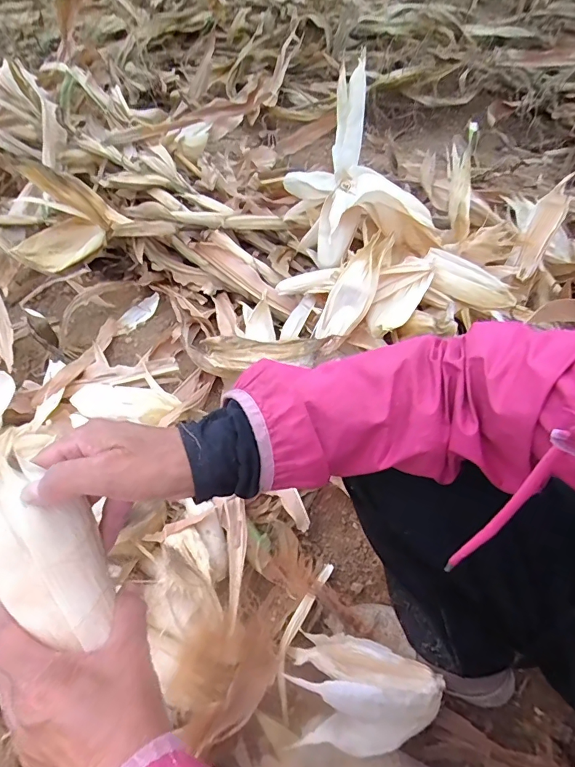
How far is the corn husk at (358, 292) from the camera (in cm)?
79.1
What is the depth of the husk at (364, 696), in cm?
52.3
